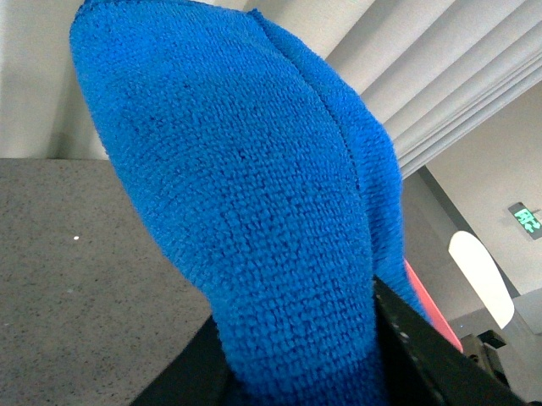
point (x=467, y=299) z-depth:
0.88m
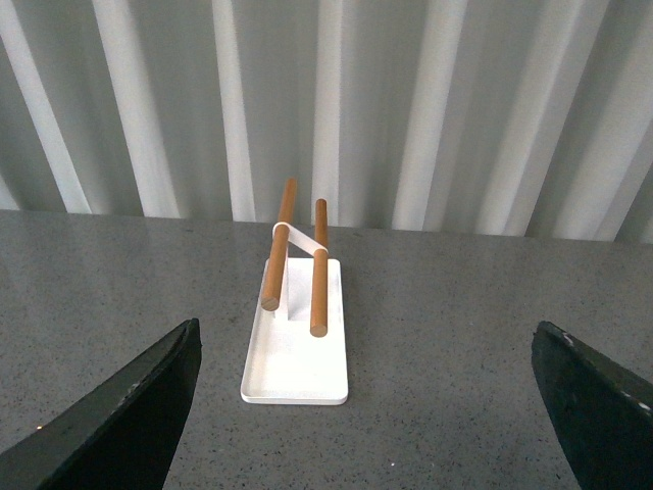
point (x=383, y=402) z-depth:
0.40m
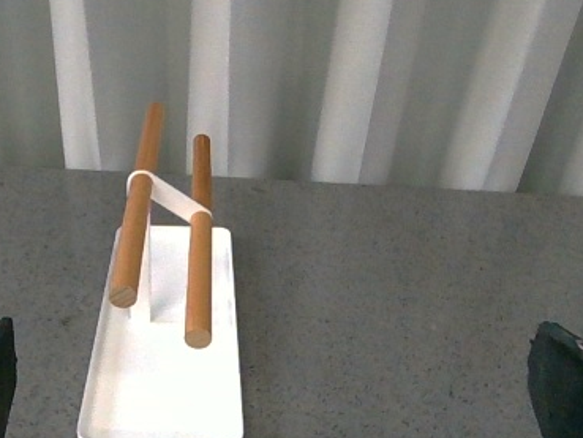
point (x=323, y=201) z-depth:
0.70m
